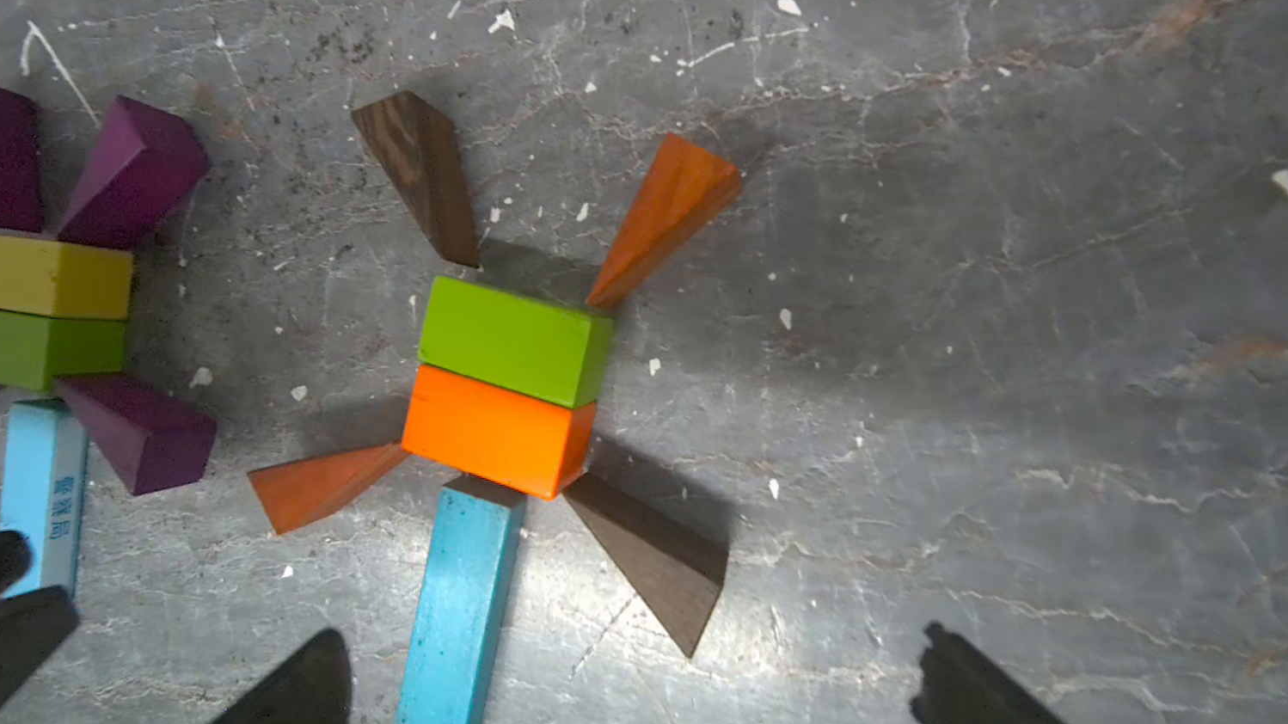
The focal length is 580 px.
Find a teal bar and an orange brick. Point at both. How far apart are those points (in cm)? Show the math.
Teal bar: pixel (479, 507), depth ≈ 21.3 cm
Orange brick: pixel (501, 436), depth ≈ 19.6 cm
Difference across the image ≈ 3.0 cm
Depth difference = 21.3 - 19.6 = 1.7 cm
Total distance = √(difference across the image² + depth difference²) = √(3.0² + 1.7²) = 3.4 cm
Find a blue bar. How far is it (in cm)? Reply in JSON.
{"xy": [43, 486], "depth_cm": 25.8}
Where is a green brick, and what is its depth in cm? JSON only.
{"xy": [530, 346], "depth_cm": 19.4}
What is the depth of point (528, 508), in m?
0.23
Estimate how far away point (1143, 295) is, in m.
0.18
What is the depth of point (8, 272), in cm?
24.4
